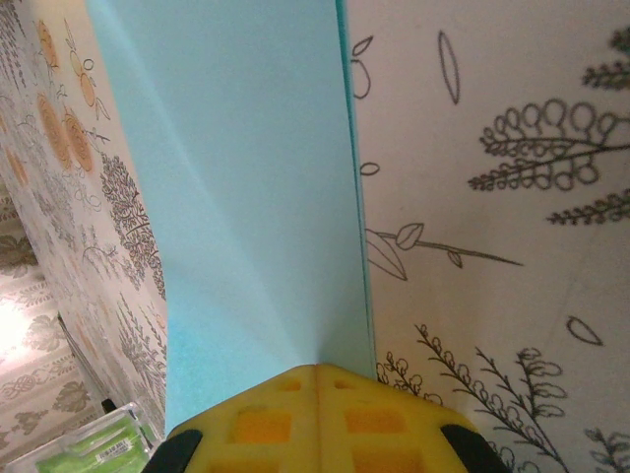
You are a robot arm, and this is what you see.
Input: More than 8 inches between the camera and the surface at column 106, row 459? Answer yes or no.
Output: Yes.
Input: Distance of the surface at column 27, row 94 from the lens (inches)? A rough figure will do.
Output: 8 inches.
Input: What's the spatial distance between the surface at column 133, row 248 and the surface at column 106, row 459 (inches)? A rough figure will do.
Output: 9 inches.
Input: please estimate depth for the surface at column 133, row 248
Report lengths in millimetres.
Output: 170 millimetres.
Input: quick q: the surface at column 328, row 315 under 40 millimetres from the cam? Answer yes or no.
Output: No.
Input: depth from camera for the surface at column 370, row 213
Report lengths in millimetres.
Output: 64 millimetres.
